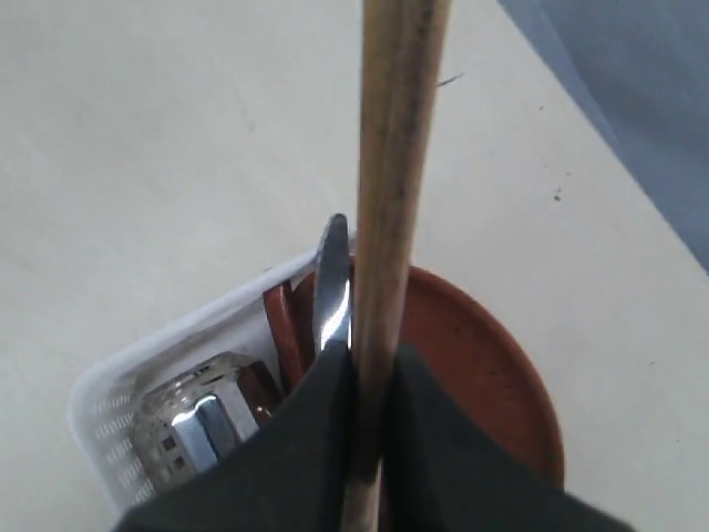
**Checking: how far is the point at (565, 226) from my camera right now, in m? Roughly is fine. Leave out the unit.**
0.37

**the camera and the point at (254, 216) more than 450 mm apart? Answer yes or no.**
no

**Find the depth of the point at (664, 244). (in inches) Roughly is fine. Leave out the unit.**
15

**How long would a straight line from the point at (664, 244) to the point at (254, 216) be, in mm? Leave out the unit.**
289

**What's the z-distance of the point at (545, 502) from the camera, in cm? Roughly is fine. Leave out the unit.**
6

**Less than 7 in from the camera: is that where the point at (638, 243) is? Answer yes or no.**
no

